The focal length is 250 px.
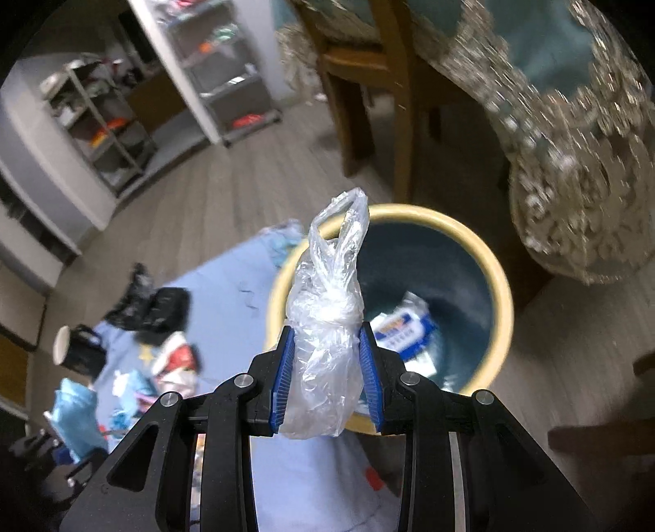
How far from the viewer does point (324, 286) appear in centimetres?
11.3

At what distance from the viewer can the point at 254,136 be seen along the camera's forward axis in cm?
116.6

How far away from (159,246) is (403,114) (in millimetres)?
1014

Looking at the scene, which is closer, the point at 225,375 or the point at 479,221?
the point at 225,375

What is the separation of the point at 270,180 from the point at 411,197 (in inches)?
23.41

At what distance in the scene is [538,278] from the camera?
8.76 inches

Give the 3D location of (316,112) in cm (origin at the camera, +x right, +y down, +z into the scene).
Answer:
(-6.1, -82.3, 113.0)

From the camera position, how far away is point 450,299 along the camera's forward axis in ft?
1.215

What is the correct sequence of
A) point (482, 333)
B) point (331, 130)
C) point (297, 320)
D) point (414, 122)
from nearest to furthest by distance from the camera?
point (297, 320) < point (482, 333) < point (414, 122) < point (331, 130)

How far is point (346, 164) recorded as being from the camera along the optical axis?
73.2 centimetres

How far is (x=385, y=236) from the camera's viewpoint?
0.331 m

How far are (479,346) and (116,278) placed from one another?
1367 millimetres

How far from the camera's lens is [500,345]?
188mm

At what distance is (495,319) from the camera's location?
209 mm

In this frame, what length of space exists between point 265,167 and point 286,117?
49.2 cm

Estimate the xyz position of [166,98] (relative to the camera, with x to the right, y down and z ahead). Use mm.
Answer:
(-1974, -2096, 2065)

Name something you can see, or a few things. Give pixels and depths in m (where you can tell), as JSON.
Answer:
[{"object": "yellow-rimmed dark bin", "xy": [500, 295], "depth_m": 0.213}, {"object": "knotted clear plastic bag", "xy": [327, 336]}]

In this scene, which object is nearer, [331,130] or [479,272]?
[479,272]
